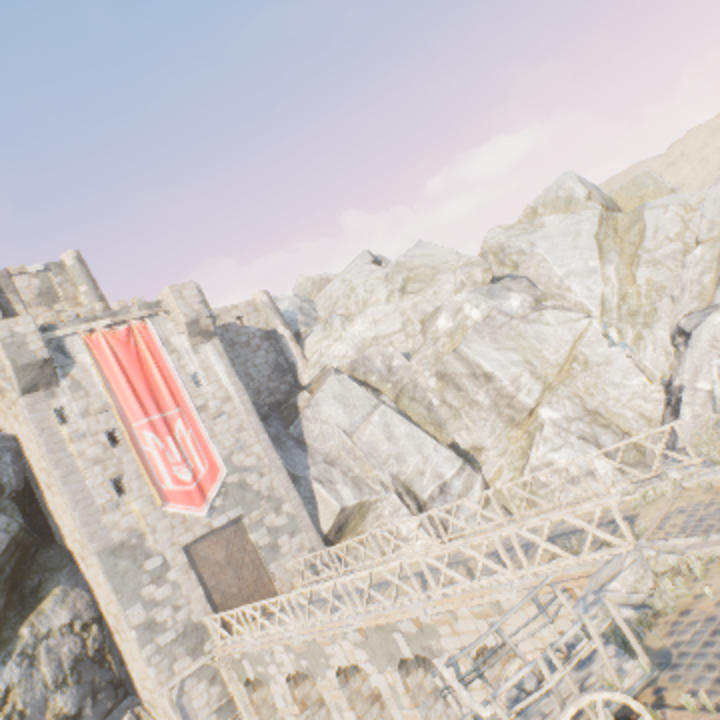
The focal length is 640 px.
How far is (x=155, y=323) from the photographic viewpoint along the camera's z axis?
29043 millimetres

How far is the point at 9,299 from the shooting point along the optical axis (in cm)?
3091

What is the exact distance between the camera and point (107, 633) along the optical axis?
24388 mm

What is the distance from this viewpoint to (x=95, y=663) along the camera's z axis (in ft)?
77.3

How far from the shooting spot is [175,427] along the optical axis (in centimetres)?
2746

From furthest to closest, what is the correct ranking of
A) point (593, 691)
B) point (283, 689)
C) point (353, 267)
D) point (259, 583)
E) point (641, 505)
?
point (353, 267), point (259, 583), point (283, 689), point (641, 505), point (593, 691)

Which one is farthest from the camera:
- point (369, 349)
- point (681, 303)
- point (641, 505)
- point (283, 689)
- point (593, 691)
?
point (369, 349)

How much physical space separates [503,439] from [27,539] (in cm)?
2143

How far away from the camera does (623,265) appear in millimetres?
33185

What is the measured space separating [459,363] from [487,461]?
5.35 meters

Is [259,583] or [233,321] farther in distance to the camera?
[233,321]

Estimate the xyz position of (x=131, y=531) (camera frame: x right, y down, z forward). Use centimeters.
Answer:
(-868, 652, 2475)

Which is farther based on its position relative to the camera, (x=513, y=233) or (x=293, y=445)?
(x=513, y=233)

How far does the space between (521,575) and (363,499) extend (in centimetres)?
1767

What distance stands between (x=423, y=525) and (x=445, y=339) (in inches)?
411

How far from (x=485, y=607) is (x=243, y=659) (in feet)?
41.3

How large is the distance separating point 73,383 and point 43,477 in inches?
147

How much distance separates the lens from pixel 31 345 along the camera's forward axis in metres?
24.8

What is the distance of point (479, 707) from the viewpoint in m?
6.38

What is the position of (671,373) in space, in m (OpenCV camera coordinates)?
(14.45, 0.61, 29.18)

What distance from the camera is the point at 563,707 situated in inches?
258

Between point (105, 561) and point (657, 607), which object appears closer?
point (657, 607)

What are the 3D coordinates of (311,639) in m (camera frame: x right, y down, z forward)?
(-1.47, 8.62, 19.88)
